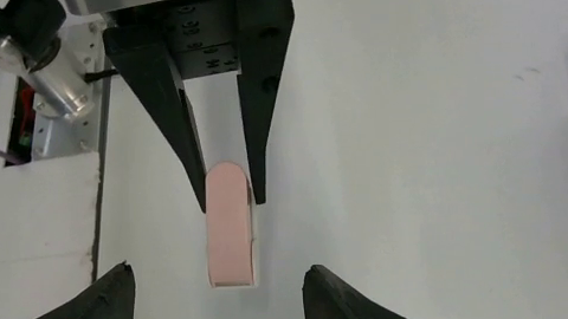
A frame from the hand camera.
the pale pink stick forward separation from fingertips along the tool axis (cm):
8.7
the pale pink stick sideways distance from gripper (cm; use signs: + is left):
-0.4
